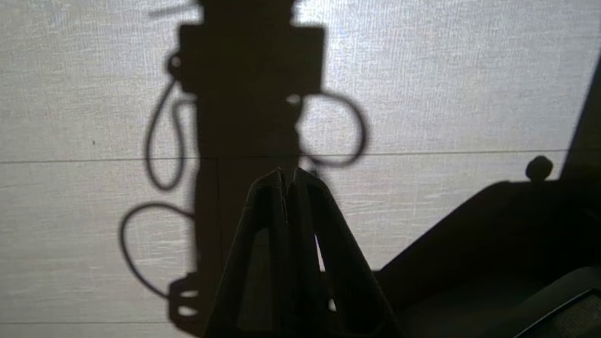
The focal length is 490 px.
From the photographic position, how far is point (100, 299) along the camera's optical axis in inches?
20.49

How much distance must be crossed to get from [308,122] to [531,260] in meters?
0.281

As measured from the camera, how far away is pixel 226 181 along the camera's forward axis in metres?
0.485

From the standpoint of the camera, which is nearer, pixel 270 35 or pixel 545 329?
pixel 545 329

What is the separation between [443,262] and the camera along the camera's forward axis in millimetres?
535

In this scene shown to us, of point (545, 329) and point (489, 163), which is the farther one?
point (489, 163)

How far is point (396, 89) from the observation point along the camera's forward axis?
47.2cm

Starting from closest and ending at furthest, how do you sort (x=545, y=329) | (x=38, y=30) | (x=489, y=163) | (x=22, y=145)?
1. (x=545, y=329)
2. (x=38, y=30)
3. (x=22, y=145)
4. (x=489, y=163)

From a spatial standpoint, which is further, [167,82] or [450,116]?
[450,116]

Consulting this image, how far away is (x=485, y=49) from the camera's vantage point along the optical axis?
0.467 meters

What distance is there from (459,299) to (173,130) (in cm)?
33.1

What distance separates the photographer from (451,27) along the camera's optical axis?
458 mm

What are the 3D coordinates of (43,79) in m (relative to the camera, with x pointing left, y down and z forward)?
(0.238, -0.083, 0.436)

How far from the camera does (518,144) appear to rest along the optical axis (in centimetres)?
50.0

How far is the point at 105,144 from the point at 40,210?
10.5 centimetres

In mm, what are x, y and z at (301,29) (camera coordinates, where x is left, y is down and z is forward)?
(1, -122, 445)

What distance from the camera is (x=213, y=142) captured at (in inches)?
18.52

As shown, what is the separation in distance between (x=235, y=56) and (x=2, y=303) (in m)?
0.384

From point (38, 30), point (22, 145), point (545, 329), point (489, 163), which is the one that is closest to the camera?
point (545, 329)

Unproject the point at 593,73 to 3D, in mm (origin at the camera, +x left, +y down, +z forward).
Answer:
(-263, -85, 484)

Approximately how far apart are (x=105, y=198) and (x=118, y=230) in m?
0.038

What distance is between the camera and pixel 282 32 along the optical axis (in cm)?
44.4

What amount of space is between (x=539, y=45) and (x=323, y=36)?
0.633 feet
